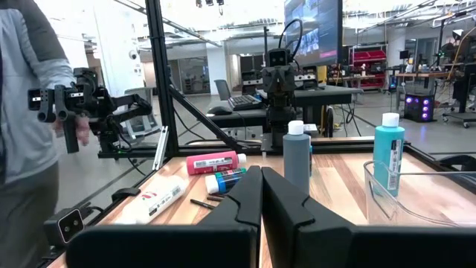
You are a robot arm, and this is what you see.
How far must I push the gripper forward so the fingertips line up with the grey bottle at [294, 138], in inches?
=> About 12.5 in.
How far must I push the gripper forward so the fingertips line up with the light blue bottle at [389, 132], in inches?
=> About 12.9 in.
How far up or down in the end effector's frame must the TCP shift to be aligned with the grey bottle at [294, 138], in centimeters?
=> 10.6 cm down.
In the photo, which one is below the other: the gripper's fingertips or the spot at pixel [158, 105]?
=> The gripper's fingertips.
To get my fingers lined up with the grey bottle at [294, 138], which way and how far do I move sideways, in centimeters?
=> 9.3 cm right.
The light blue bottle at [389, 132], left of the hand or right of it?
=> Right.
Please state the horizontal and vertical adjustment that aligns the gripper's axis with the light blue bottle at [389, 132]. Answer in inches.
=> 10.7 in right, then 3.9 in down.
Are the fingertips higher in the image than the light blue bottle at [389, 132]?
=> No.
